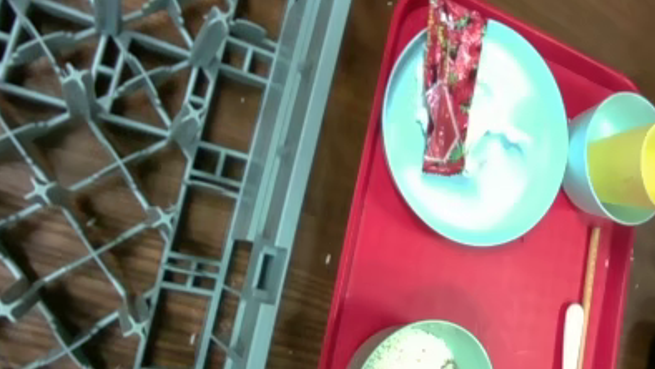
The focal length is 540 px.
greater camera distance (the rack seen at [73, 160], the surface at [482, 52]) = the surface at [482, 52]
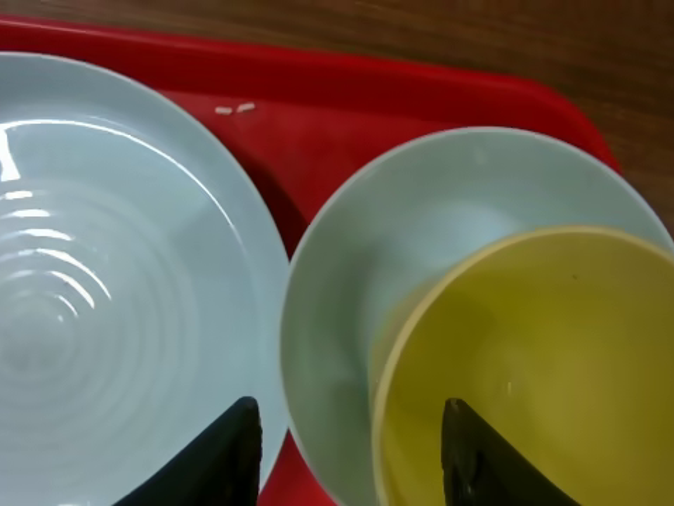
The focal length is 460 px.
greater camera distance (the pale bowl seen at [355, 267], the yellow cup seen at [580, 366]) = the pale bowl
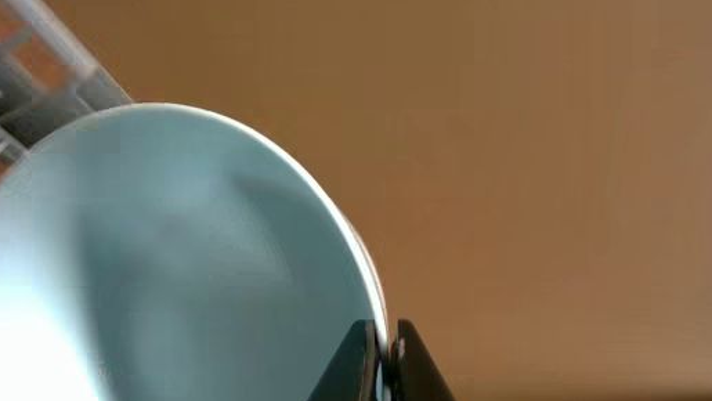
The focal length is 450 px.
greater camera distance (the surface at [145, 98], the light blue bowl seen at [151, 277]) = the surface at [145, 98]
